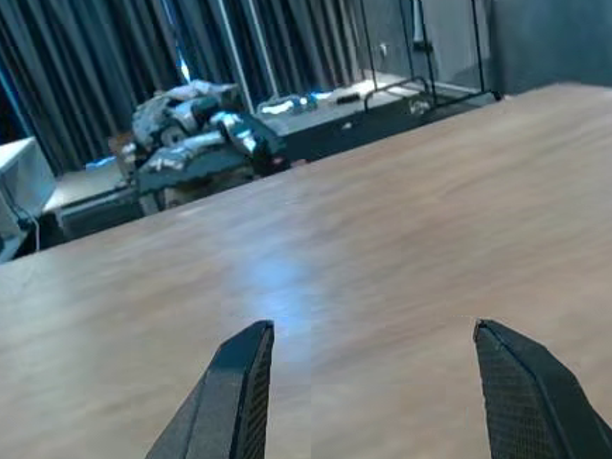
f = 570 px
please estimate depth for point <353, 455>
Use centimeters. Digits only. 25.1
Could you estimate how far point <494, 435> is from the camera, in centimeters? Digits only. 9.8
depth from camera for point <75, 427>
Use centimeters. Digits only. 33.0
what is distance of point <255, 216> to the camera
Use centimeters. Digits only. 59.8
